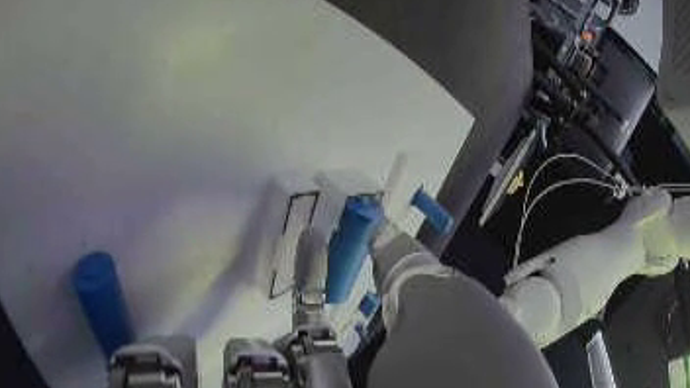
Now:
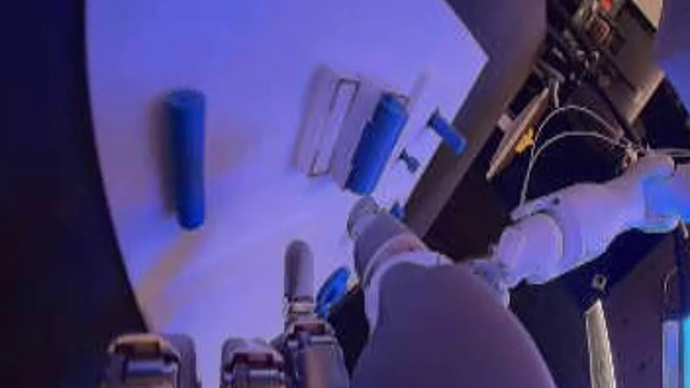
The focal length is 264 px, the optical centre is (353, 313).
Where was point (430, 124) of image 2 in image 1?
[413, 202]
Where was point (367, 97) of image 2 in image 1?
[330, 204]
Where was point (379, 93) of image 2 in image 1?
[345, 197]
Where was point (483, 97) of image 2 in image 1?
[469, 161]
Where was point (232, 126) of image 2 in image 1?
[164, 270]
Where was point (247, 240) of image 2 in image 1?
[209, 365]
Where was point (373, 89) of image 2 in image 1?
[338, 194]
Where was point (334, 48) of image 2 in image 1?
[282, 153]
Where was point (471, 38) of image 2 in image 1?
[454, 102]
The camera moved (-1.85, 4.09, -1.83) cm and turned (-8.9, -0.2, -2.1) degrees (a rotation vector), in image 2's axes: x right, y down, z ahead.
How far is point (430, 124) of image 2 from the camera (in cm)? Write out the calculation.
Match in image 1: (413, 202)
Lens distortion: too large to triangulate
Estimated depth ≈ 24.9 cm
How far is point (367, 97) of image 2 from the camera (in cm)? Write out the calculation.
Match in image 1: (330, 204)
Lens distortion: too large to triangulate
Estimated depth ≈ 14.1 cm
